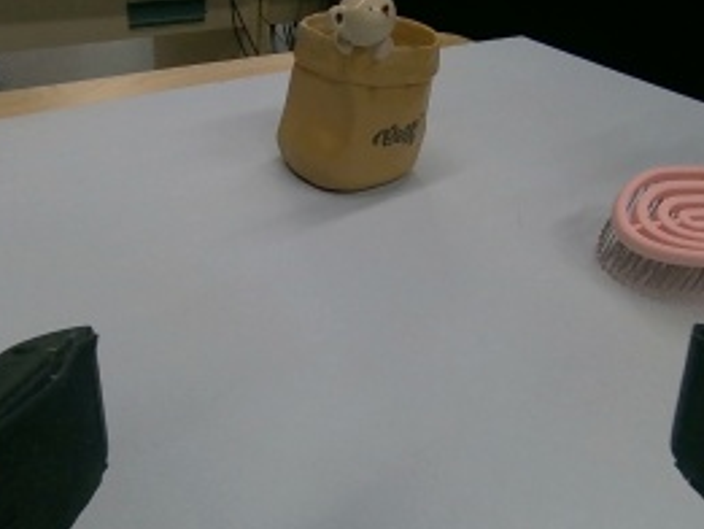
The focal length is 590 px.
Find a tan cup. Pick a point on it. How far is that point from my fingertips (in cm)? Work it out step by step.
Where the fingertips would meet: at (376, 349), depth ≈ 11.4 cm
Tan cup: at (352, 125), depth ≈ 30.0 cm
Forward = object depth - fingertip depth = 30.0 - 11.4 = 18.6 cm
Right of the fingertips ≈ 0.3 cm
Down from the fingertips ≈ -10.2 cm
Total distance = sqrt(forward^2 + right^2 + down^2) = sqrt(18.6^2 + 0.3^2 + (-10.2)^2) = 21.2 cm
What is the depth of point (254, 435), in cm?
19.3
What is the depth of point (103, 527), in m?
0.162
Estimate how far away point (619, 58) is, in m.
1.056
